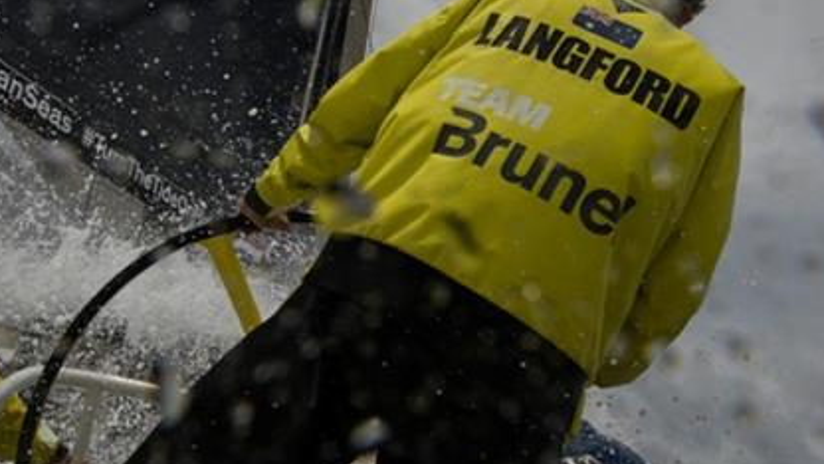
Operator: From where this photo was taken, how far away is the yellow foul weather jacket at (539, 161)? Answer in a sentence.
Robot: The distance between the lens and the yellow foul weather jacket at (539, 161) is 5.0 ft.
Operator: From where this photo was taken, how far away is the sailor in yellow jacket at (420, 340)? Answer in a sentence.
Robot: The distance between the lens and the sailor in yellow jacket at (420, 340) is 4.8 ft.
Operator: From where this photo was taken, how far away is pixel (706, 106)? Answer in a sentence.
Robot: The distance between the lens and pixel (706, 106) is 5.4 ft.
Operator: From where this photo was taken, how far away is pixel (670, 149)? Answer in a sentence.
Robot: The distance between the lens and pixel (670, 149) is 5.2 ft.
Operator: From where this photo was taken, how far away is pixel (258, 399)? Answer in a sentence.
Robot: The distance between the lens and pixel (258, 399) is 4.8 ft.
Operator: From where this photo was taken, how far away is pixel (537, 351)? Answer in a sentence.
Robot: The distance between the lens and pixel (537, 351) is 4.7 ft.
